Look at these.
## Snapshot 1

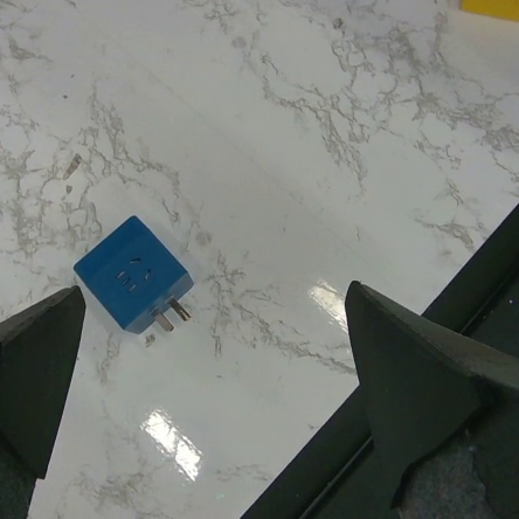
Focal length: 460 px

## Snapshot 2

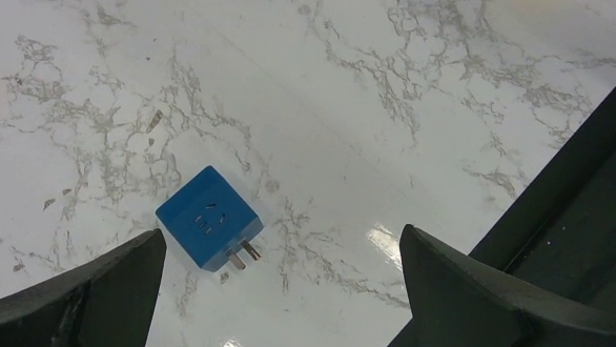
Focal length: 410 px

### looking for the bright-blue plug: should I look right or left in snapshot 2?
Left

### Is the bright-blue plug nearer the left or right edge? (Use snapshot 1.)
Left

